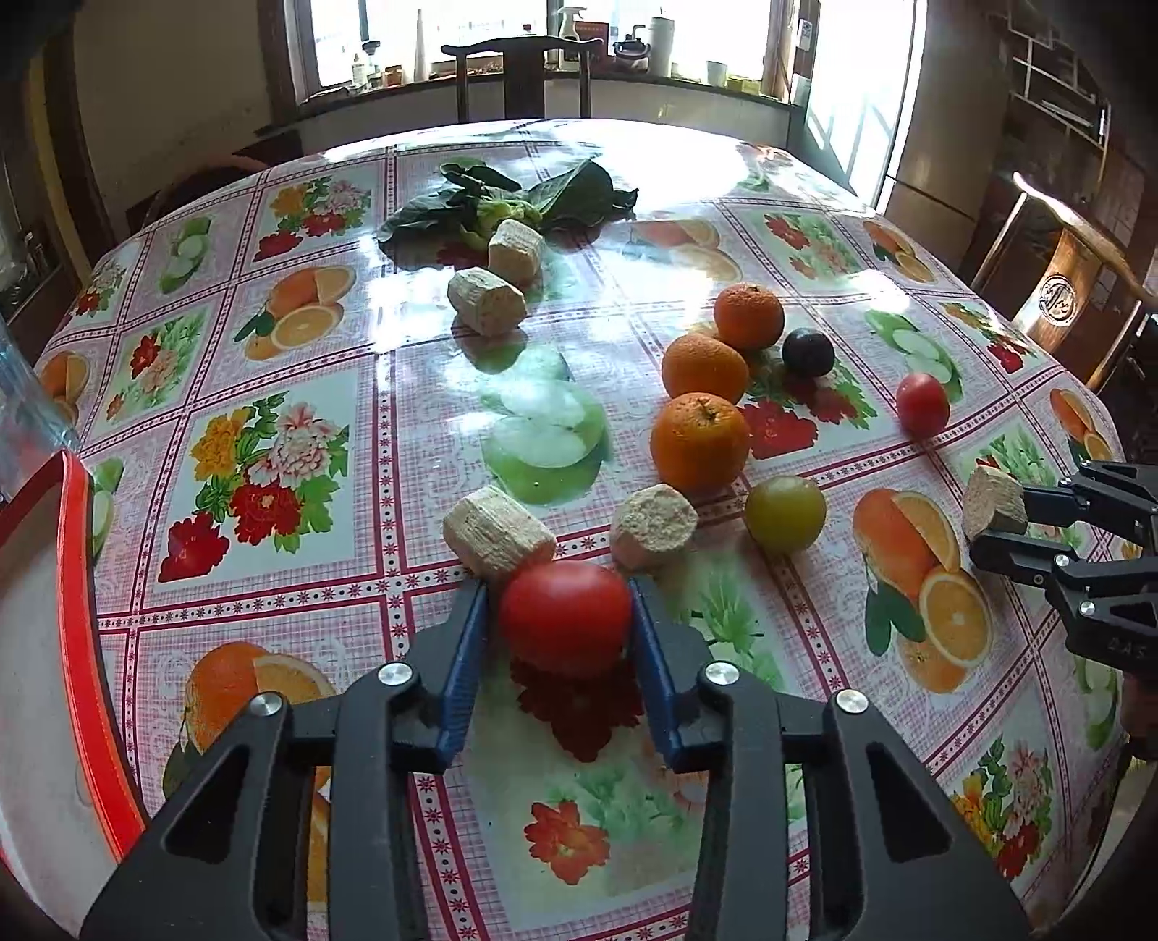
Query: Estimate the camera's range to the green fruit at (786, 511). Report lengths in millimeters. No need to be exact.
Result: About 127mm
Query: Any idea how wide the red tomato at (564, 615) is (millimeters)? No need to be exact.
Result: About 33mm
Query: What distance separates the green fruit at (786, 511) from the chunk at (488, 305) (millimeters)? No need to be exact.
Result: About 150mm
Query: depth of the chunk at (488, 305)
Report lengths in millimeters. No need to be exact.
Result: About 192mm
